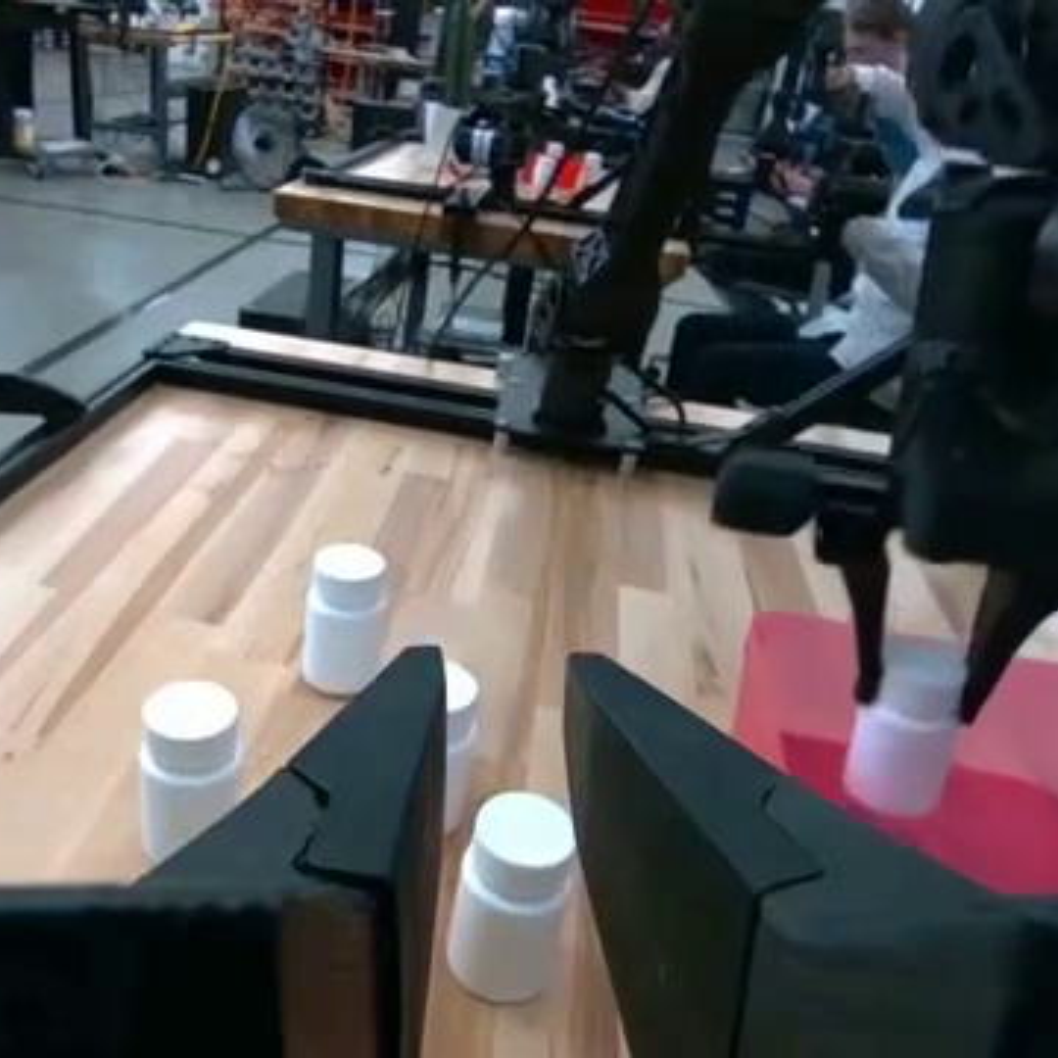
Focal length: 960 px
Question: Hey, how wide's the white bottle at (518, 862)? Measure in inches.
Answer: Around 1.4 inches.

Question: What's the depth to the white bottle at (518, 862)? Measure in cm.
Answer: Around 31.7 centimeters.

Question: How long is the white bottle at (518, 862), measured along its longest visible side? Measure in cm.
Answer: Around 7.8 centimeters.

